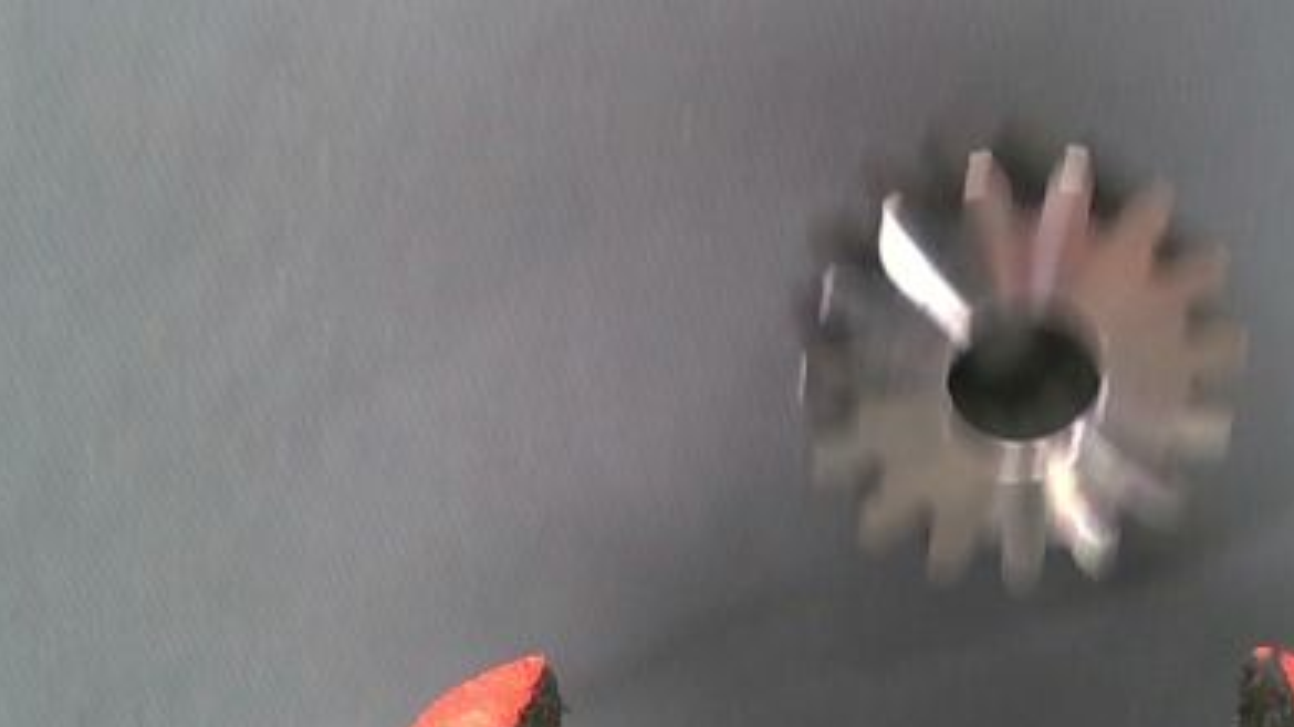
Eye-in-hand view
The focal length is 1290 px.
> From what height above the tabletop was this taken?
135 millimeters
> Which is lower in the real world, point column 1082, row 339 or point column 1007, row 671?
Point column 1007, row 671
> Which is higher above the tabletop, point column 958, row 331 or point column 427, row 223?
Point column 958, row 331
